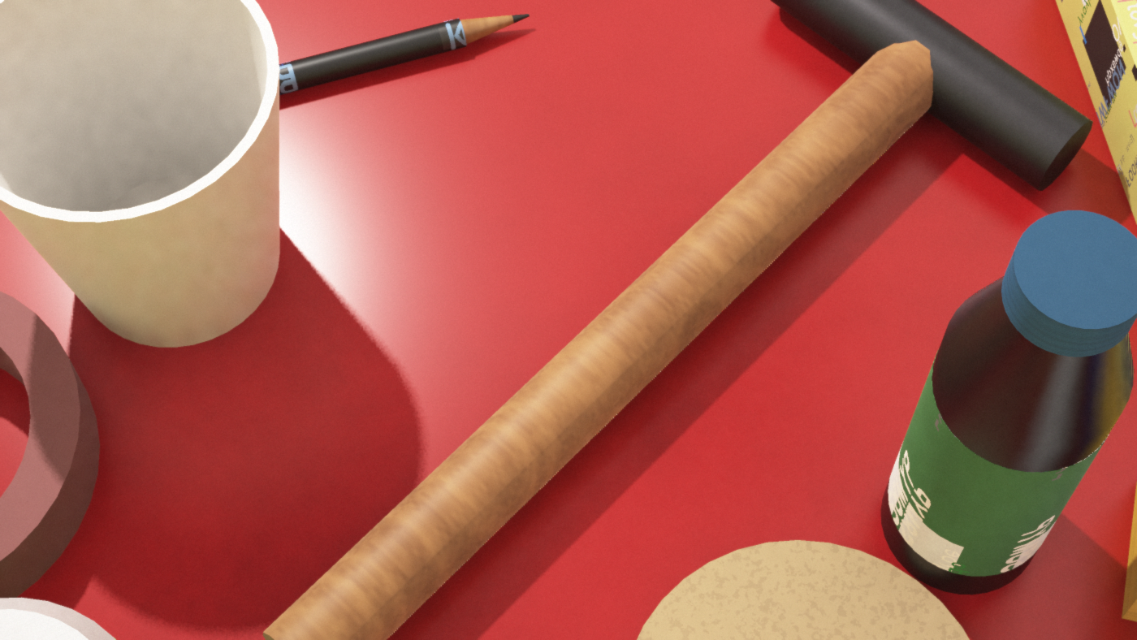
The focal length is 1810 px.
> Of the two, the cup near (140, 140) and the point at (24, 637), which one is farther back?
the cup near (140, 140)
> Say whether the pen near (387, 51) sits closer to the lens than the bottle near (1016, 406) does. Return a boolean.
false
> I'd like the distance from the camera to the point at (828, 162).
21.7 in
